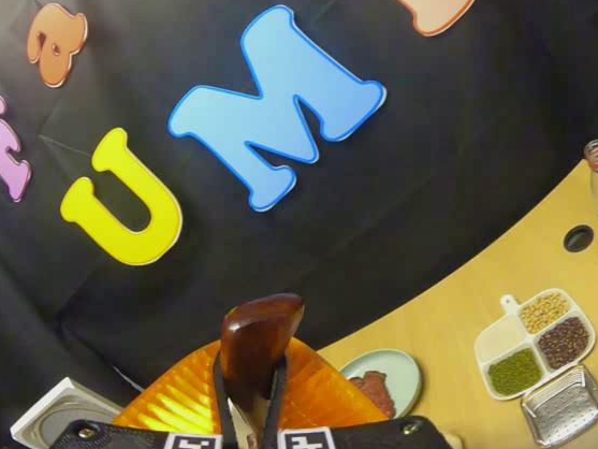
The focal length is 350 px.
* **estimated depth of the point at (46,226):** 73.8 cm
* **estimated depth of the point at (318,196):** 67.0 cm
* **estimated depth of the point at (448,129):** 57.5 cm
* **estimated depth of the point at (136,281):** 80.0 cm
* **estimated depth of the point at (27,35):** 58.2 cm
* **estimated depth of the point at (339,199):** 66.6 cm
